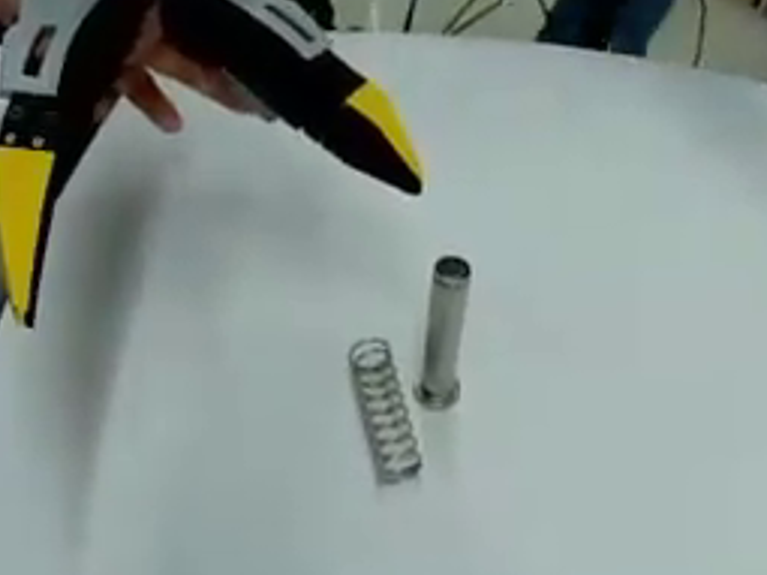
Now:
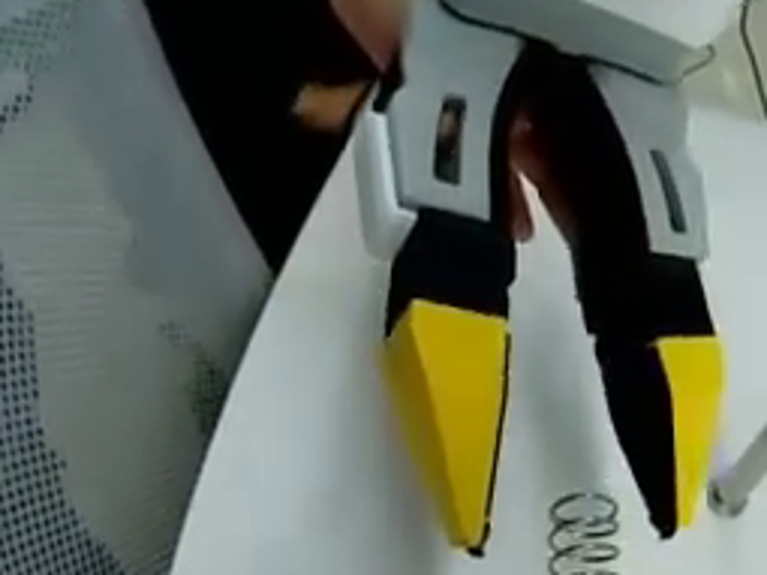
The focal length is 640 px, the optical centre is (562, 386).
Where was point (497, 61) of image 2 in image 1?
out of view
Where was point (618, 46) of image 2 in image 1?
out of view
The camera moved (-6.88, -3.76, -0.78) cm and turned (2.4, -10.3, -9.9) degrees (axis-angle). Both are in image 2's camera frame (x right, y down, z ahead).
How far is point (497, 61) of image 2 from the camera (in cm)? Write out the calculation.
Same point in image 1: out of view, so can't triangulate
Estimated depth ~ 14.4 cm
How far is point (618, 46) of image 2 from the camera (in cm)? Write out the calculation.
Same point in image 1: out of view, so can't triangulate
Estimated depth ~ 15.4 cm
